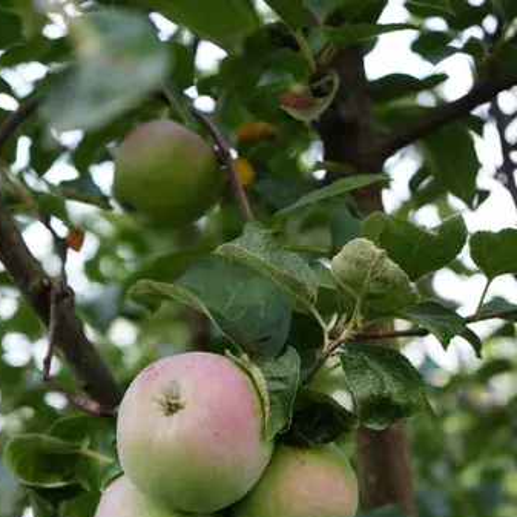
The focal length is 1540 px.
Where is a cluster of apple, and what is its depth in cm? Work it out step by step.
Location: (210, 484)
Edge pixels: (103, 496), (355, 477)
Size in the image = √((355 - 103)² + (496 - 477)²) = 253 px
Physical size ≈ 11.2 cm
Depth = focal length × physical size / size in the image = 1540 × 11.2 / 253 = 68.2 cm
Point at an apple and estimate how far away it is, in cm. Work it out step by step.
Location: (194, 431)
Edge pixels: (174, 355), (212, 511)
Size in the image = √((212 - 174)² + (511 - 355)²) = 161 px
Physical size ≈ 6.9 cm
Depth = focal length × physical size / size in the image = 1540 × 6.9 / 161 = 66.0 cm
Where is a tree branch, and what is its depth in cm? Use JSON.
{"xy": [399, 488], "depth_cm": 86.7}
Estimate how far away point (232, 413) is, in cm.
65.6
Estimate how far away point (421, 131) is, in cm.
83.1
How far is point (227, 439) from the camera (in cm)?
65.5
